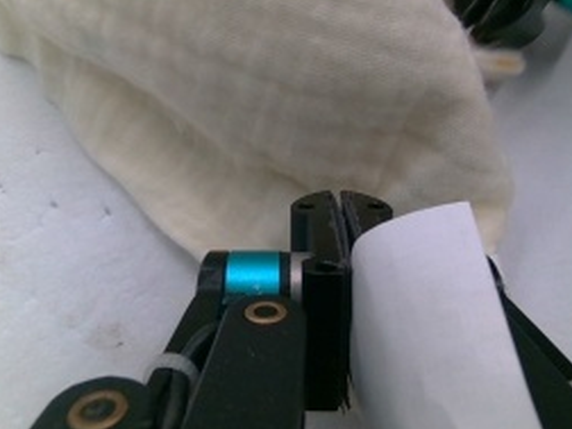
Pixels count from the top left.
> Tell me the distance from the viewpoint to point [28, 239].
Depth: 12 cm.
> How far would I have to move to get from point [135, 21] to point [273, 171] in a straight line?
approx 4 cm
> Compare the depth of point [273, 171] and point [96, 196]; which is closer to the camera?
Point [273, 171] is closer to the camera.
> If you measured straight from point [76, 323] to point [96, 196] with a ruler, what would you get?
They're about 3 cm apart.
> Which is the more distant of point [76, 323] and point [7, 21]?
Probably point [7, 21].
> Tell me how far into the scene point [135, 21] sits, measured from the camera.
It's 10 cm away.
